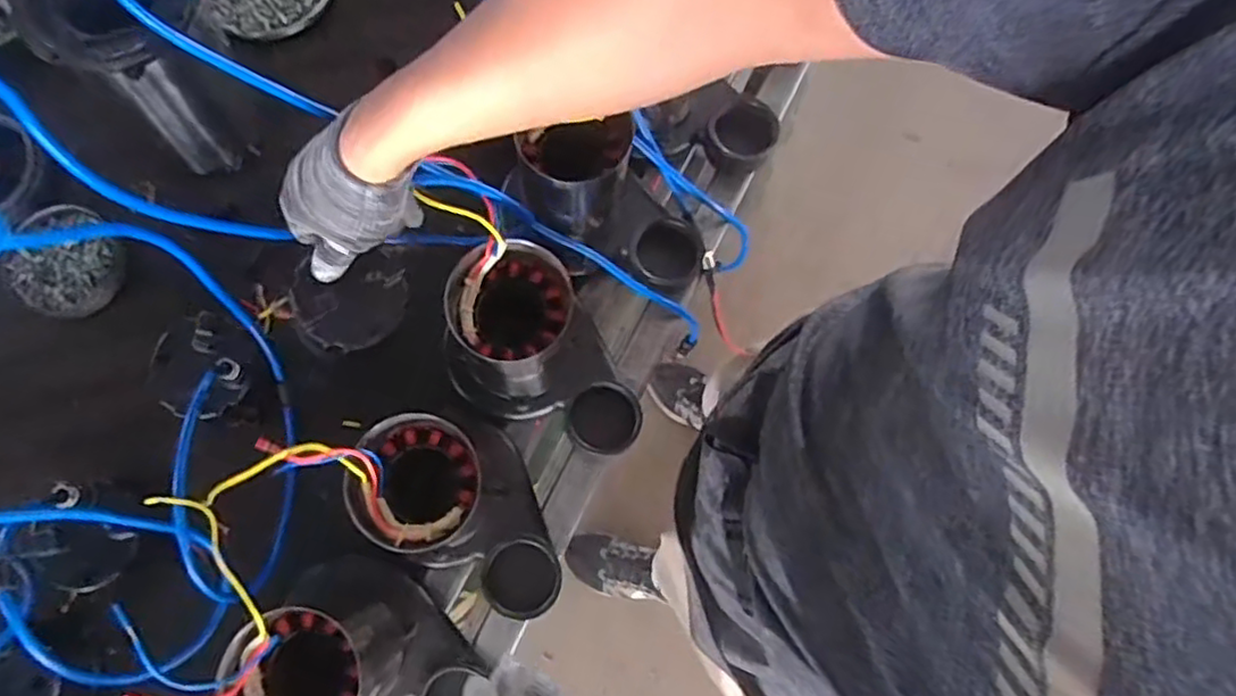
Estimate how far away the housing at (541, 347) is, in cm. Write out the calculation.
Edge pixels: (485, 245), (602, 456)
True size ≈ 19.9 cm
Size in the image = √((602 - 485)² + (456 - 245)²) = 241 px
Focal length ≈ 710 px
Distance = focal length · true size / size in the image = 710 · 19.9 / 241 = 58.6 cm
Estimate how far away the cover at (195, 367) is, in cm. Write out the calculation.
Edge pixels: (206, 310), (206, 422)
True size ≈ 9.9 cm
Size in the image = 422 - 310 = 112 px
Distance = focal length · true size / size in the image = 710 · 9.9 / 112 = 62.8 cm
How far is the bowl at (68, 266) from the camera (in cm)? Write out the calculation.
Edge pixels: (2, 266), (127, 266)
True size ≈ 12.0 cm
Size in the image = 127 - 2 = 125 px
Distance = focal length · true size / size in the image = 710 · 12.0 / 125 = 68.2 cm
